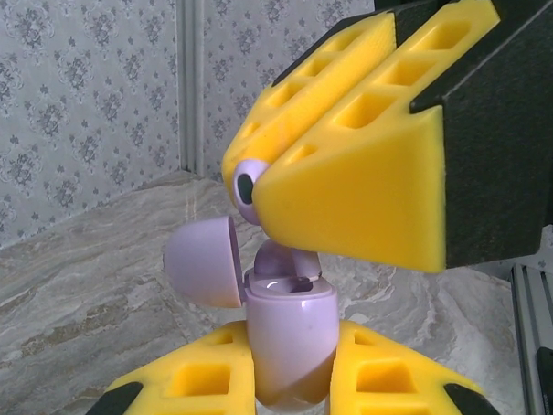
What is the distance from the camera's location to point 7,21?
48.7cm

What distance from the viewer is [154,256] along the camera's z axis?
0.558 meters

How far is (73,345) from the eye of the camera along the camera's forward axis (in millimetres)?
405

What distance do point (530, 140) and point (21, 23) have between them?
0.636 m

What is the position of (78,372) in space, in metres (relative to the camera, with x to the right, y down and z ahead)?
(-0.208, 0.173, 0.376)

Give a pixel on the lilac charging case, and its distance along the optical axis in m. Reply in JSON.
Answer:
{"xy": [291, 344], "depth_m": 0.070}

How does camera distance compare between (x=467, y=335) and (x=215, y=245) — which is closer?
(x=215, y=245)

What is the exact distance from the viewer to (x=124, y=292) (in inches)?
19.08

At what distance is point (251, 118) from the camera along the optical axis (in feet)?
0.330

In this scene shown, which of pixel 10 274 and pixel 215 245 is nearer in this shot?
pixel 215 245

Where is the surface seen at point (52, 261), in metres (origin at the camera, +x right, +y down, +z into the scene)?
(-0.324, 0.079, 0.523)

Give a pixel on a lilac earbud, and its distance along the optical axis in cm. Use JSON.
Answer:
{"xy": [249, 185], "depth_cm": 7.9}

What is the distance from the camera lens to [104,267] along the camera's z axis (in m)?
0.524

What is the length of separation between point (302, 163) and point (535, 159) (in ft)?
0.155

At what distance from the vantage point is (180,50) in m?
0.768

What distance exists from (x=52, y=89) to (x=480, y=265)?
0.797 metres

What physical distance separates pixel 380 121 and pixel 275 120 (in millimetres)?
33

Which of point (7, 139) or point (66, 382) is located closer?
point (66, 382)

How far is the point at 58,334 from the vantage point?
0.416m
